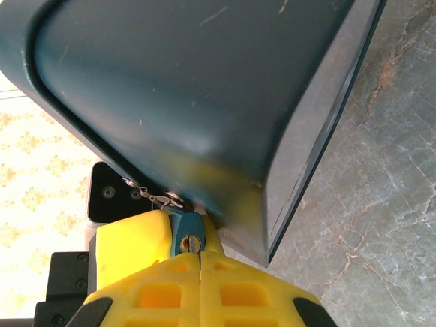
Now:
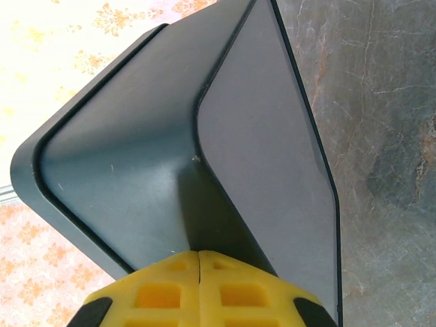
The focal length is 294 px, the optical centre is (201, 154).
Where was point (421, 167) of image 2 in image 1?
[376, 91]
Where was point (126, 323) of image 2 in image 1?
on the gripper
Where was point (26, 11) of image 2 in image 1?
out of view
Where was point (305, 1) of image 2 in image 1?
out of view
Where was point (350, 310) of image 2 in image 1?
[290, 225]
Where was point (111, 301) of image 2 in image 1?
on the gripper
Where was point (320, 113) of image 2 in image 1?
hidden
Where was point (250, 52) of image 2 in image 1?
out of view
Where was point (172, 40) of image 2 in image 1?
out of view
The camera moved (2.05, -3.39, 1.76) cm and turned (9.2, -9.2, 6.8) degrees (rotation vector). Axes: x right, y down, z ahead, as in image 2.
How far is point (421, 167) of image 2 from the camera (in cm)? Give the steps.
Match in image 1: (376, 91)
Lens distortion: small
With the camera's turn undone = (376, 91) rotated by (-9.2, 9.2, -6.8) degrees = (434, 110)
Parallax in y = 110 - 167 = -57 px
Pixels from centre = 110 - 154 = -44 px
Depth = (focal length * move down - pixels from centre * move ahead) / parallax = (294 * (-3.39) - (-44) * 1.76) / (-57) = (-996.66 - (-77.44)) / (-57) = -919.22 / (-57) = 16.1 cm
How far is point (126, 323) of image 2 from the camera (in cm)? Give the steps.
Match in image 1: it moves with the camera, so can't triangulate
Depth by eye ~ 5.8 cm
